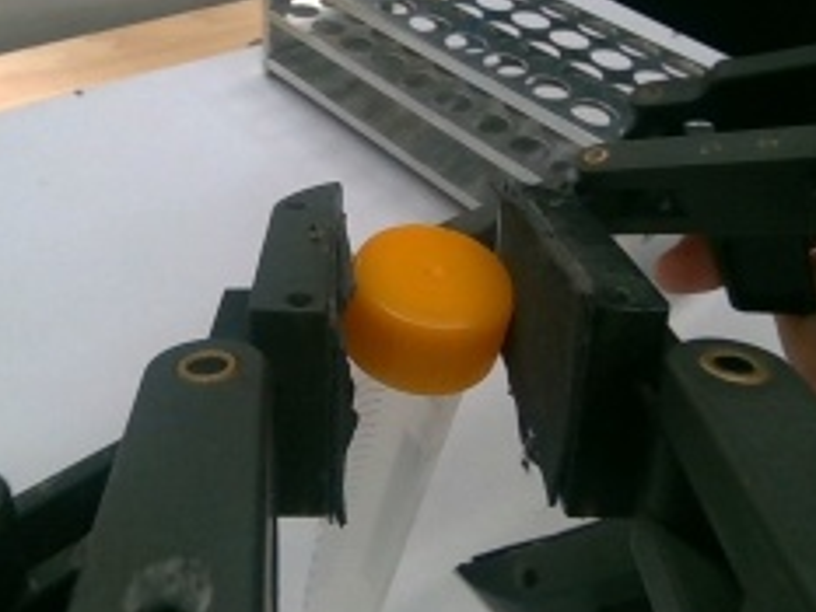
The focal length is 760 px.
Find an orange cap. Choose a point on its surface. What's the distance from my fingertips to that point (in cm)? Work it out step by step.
Where the fingertips would meet: pixel (410, 251), depth ≈ 11.2 cm
Orange cap: pixel (429, 312), depth ≈ 9.1 cm
Ahead = object depth − fingertip depth = 9.1 − 11.2 = -2.1 cm
Right of the fingertips ≈ 0.0 cm
Down from the fingertips ≈ 0.7 cm
Total distance = √(ahead² + right² + down²) = √((-2.1)² + 0.0² + 0.7²) = 2.2 cm
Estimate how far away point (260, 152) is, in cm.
39.2
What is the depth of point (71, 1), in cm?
206.8
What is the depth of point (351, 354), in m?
0.095
